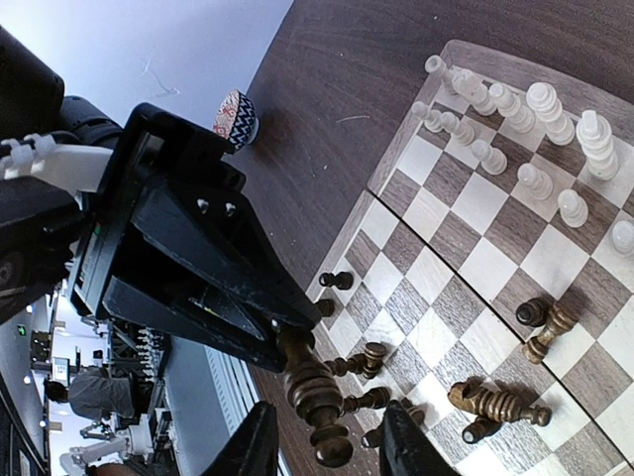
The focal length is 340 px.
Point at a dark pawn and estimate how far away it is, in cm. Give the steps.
Position in the image: (342, 280)
Edges: (319, 281), (353, 281)
Span in pixels = 353 - 319 = 34 px
Real span ≈ 2.9 cm
Distance from the camera = focal length × real span / span in pixels = 340 × 2.9 / 34 = 29.0 cm
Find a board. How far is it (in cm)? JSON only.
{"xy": [446, 245], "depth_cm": 20.9}
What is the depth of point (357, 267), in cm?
27.2
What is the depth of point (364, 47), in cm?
34.8
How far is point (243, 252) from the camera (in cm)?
15.0
